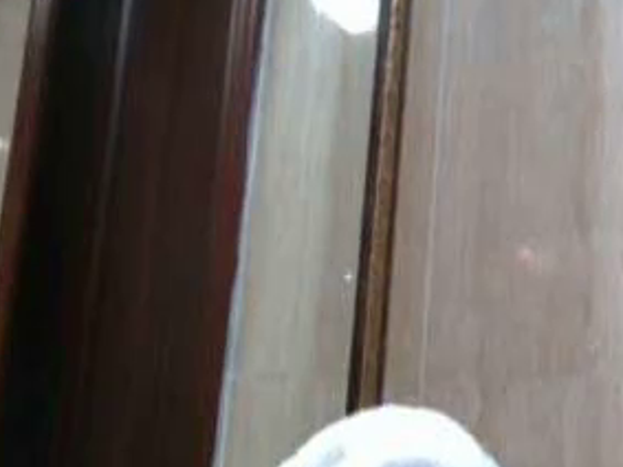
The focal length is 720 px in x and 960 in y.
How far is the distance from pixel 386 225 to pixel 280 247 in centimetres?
31.7

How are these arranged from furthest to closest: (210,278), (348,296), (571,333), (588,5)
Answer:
1. (210,278)
2. (348,296)
3. (588,5)
4. (571,333)

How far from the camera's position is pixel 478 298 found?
815mm

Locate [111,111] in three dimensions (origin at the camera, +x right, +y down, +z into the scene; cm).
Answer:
(-41.3, -18.8, 164.1)

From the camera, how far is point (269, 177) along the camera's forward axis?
3.679 feet

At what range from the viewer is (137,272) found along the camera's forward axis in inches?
55.63

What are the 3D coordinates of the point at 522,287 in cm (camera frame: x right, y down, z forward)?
(23.5, 4.5, 77.8)

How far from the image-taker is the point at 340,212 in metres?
1.010

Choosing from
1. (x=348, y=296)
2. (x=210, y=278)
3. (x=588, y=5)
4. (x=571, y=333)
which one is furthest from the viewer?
(x=210, y=278)

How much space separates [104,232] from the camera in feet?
4.908

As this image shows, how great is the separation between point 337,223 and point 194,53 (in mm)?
596

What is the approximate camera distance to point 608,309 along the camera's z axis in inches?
27.61

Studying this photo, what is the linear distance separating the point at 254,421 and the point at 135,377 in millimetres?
339

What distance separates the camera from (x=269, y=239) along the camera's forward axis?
109.1 cm

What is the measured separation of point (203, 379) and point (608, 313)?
624 mm

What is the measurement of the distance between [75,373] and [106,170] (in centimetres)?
32.2

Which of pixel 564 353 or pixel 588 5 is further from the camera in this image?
pixel 588 5

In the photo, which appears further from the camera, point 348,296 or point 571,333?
point 348,296

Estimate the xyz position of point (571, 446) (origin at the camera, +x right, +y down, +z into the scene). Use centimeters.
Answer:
(26.5, 16.3, 69.5)

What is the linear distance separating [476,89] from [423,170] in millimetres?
100

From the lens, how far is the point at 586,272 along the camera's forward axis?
72.7cm

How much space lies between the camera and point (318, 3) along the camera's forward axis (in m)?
1.115
